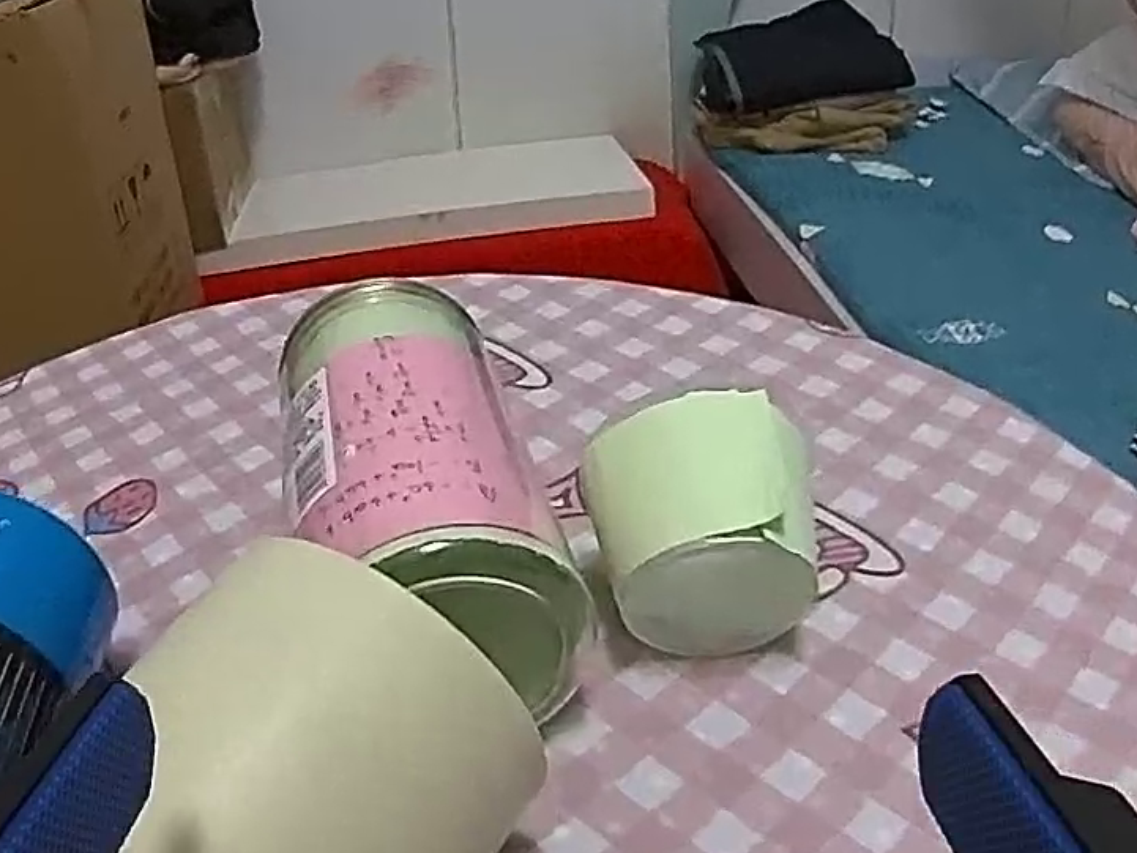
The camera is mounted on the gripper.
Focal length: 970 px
the small green cup seen at column 702, row 532 aperture needed = 2 inches.
farther object (the round table seen at column 1088, row 500 | the pink-labelled can seen at column 418, row 484) = The round table.
the small green cup seen at column 702, row 532 depth estimate = 9 inches.
